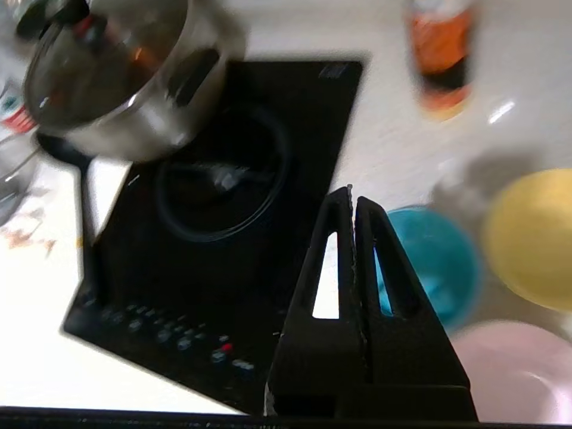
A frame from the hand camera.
**Question:** Given the spot at pixel (91, 342) and the spot at pixel (106, 164), return the one closer to the camera.
**Answer:** spot at pixel (91, 342)

**Question:** Roughly how far is the spot at pixel (425, 130) from the spot at pixel (555, 217) in the actual scene? [mm] Digits only.
**Answer:** 153

**Question:** Give the 3D distance separating the spot at pixel (38, 362) and the spot at pixel (91, 342). [mm] Digits only.
**Answer:** 85

